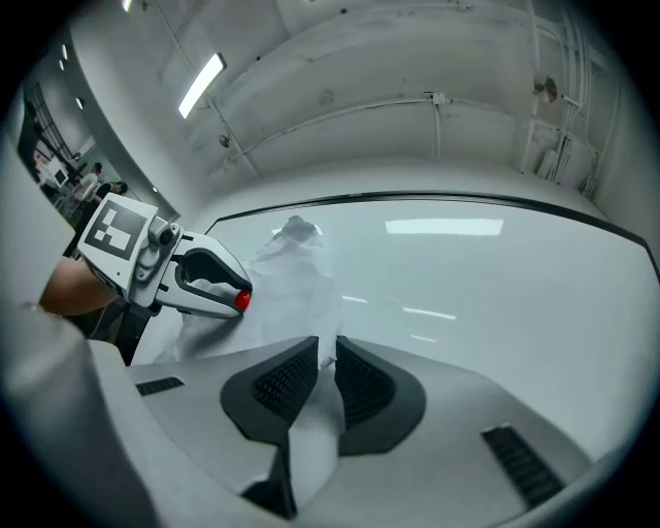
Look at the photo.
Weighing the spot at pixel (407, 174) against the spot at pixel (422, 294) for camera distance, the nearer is the spot at pixel (422, 294).
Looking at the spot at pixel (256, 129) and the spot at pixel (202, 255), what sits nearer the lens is the spot at pixel (202, 255).
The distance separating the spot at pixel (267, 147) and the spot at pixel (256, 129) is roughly 274 mm.
